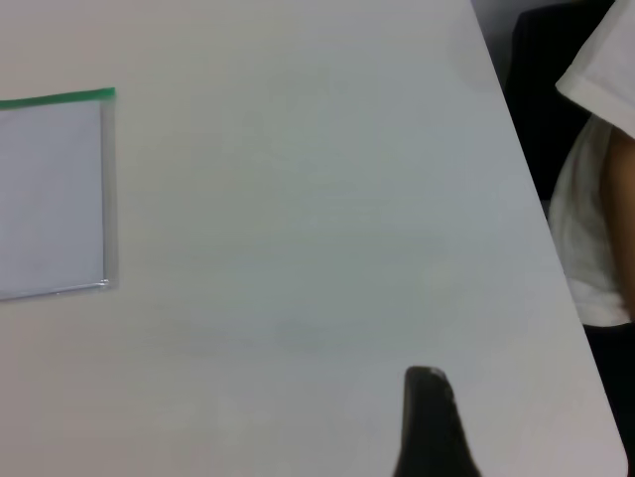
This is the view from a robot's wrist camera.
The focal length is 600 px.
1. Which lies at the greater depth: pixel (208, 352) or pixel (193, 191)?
pixel (193, 191)
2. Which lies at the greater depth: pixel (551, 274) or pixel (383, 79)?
pixel (383, 79)
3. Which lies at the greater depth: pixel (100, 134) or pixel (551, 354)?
pixel (100, 134)
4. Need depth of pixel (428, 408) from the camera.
around 10.5 cm
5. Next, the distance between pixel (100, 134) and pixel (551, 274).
around 44.0 cm
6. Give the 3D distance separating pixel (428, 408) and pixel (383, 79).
around 59.1 cm
